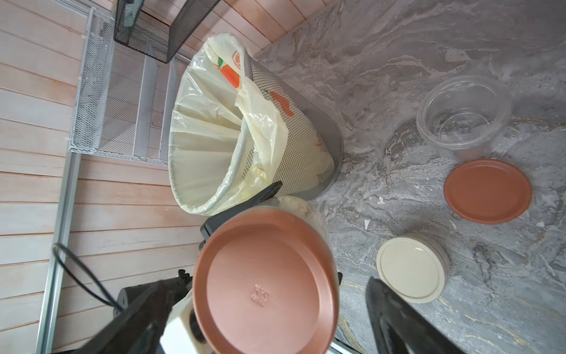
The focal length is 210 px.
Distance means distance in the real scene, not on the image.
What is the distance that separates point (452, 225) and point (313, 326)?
0.329 m

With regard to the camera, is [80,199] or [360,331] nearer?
[360,331]

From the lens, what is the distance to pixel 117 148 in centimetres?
56.5

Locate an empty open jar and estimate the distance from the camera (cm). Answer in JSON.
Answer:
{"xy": [464, 118], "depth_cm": 33.1}

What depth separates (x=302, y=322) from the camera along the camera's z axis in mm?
105

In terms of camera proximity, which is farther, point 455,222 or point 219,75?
point 219,75

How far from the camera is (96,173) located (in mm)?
573

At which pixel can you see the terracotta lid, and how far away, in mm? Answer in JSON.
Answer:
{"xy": [264, 286], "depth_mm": 108}

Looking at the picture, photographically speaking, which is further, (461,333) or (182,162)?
(182,162)

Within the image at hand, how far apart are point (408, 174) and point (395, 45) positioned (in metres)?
0.233

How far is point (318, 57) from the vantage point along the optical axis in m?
0.524

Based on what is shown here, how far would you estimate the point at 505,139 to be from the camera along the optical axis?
30.3cm

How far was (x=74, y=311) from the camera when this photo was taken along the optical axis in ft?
1.738

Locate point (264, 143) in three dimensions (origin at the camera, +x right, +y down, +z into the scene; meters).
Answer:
(-0.022, -0.036, 0.233)

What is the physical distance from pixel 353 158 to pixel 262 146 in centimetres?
26.7

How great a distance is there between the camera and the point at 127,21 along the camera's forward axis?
17.54 inches

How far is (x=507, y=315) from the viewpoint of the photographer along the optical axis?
0.931ft

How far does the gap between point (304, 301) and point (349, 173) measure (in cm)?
36.7

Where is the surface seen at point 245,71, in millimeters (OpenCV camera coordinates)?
(-45, -118, 243)
